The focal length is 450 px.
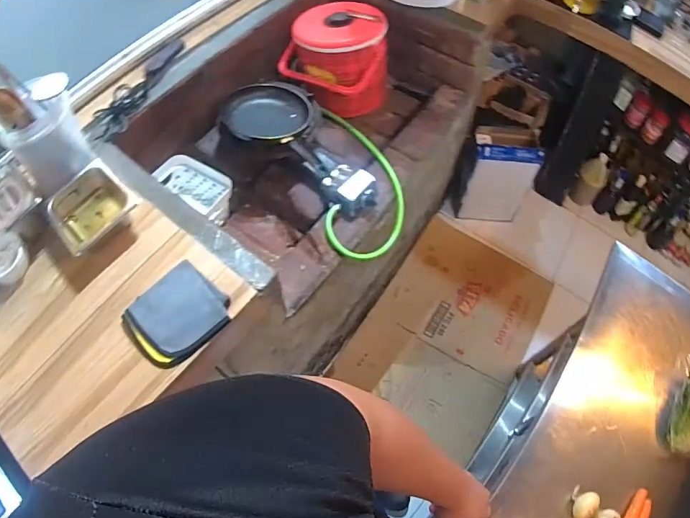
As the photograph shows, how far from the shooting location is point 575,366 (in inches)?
31.87

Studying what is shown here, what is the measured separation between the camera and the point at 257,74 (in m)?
1.17

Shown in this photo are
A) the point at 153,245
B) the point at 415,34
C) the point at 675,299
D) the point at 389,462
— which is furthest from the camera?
the point at 415,34

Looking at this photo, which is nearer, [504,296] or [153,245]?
[153,245]

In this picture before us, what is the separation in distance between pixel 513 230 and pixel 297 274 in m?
1.21

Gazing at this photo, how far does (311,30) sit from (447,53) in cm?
41.7

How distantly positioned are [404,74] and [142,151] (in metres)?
0.90

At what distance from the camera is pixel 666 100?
135.5cm

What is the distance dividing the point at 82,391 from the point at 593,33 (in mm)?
1704

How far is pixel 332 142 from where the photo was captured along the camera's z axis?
1204 millimetres

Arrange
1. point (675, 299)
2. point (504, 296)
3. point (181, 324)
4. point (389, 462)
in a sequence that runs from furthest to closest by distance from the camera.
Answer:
point (504, 296) > point (675, 299) > point (181, 324) > point (389, 462)

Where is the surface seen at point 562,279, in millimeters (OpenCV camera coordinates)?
(920, 107, 1723)

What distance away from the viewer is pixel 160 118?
40.73 inches

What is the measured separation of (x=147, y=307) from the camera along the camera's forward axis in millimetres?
696

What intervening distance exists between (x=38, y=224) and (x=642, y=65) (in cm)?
184.6

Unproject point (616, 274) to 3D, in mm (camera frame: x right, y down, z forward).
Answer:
(639, 55, 905)

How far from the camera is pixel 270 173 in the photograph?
1.18 metres

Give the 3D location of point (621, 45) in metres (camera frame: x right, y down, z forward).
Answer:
(0.980, -0.682, 1.179)

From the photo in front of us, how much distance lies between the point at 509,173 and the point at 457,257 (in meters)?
0.40

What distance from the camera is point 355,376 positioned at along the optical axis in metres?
1.53

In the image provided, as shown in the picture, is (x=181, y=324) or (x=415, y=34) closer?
(x=181, y=324)

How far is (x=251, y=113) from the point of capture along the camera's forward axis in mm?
1080

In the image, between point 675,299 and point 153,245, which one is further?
point 675,299
